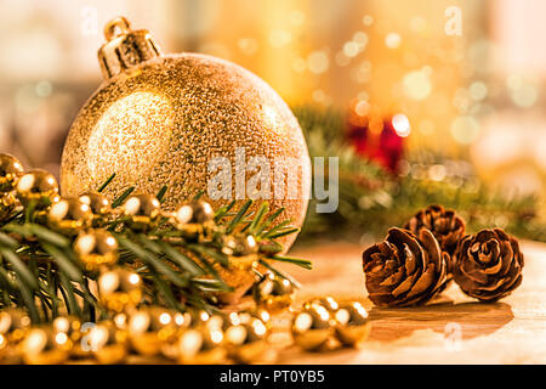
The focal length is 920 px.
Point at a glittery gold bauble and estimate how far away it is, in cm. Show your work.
Pixel: (185, 130)
Opposite edges: (85, 103), (308, 162)
Apparent span = √((308 − 85)² + (162 − 103)²) = 231 px
True span ≈ 5.4 cm
Depth = focal length × true span / apparent span = 920 × 5.4 / 231 = 21.5 cm
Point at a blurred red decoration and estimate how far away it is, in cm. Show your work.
Pixel: (377, 135)
Opposite edges: (351, 110), (401, 157)
Apparent span = √((401 − 351)² + (157 − 110)²) = 69 px
True span ≈ 2.8 cm
Depth = focal length × true span / apparent span = 920 × 2.8 / 69 = 37.3 cm
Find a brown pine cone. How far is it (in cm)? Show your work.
Pixel: (404, 269)
Opposite edges: (367, 283), (445, 253)
Apparent span = √((445 − 367)² + (283 − 253)²) = 84 px
True span ≈ 2.0 cm
Depth = focal length × true span / apparent span = 920 × 2.0 / 84 = 21.9 cm
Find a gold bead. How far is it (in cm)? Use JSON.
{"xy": [45, 347], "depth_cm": 17.1}
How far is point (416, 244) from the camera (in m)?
0.214
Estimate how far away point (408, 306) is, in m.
0.220
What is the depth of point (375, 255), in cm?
21.6
